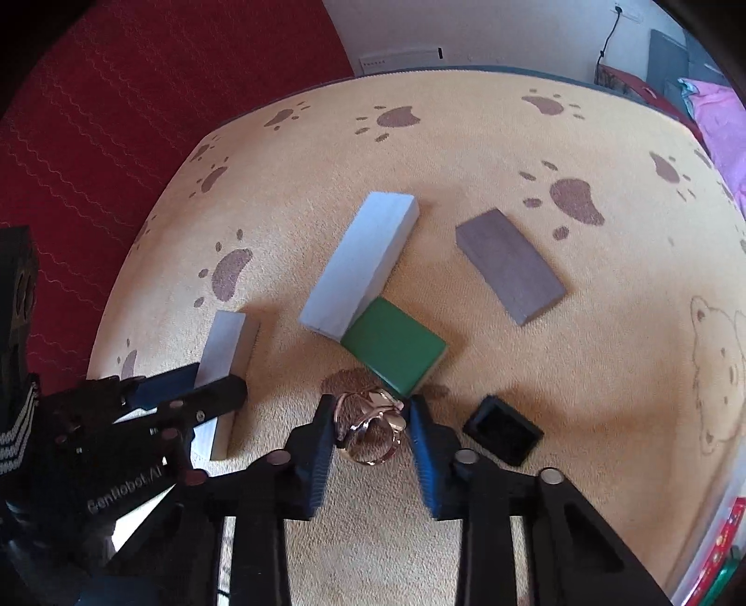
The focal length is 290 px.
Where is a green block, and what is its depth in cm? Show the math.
Location: (394, 345)
Edge pixels: (372, 370), (414, 319)
Apparent span = √((414 − 372)² + (370 − 319)²) = 66 px
True span ≈ 2.8 cm
Distance = focal length × true span ÷ apparent span = 290 × 2.8 ÷ 66 = 12.3 cm
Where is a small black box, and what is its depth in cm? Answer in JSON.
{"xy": [504, 429], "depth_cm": 9.5}
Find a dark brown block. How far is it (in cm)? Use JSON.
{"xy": [508, 266], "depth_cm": 12.3}
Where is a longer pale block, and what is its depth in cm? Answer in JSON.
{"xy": [359, 266], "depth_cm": 14.3}
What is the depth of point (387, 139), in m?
0.197
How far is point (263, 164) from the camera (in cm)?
23.8
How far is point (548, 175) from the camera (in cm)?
14.7
